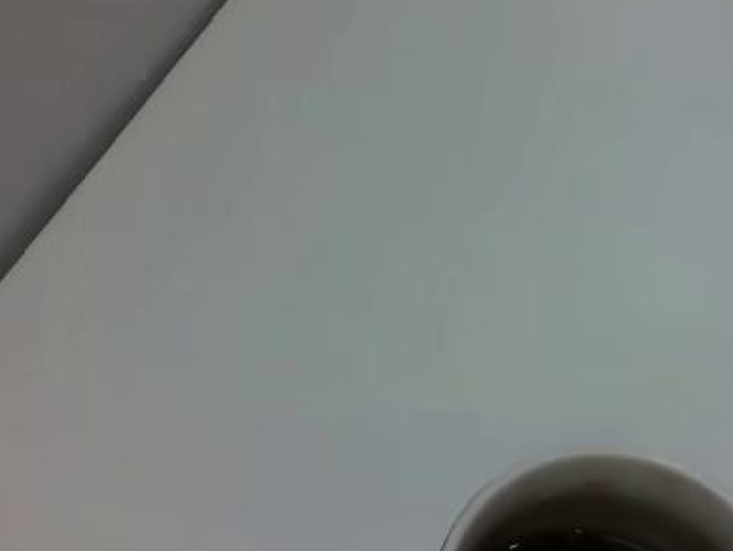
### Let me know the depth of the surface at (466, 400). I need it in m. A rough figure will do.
0.39 m

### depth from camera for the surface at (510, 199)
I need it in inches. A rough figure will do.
17 in

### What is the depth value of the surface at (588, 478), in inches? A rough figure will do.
11 in

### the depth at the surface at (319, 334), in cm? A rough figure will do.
41 cm

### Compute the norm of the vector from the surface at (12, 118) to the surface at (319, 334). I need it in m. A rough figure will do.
0.13 m

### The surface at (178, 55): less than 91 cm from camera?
yes

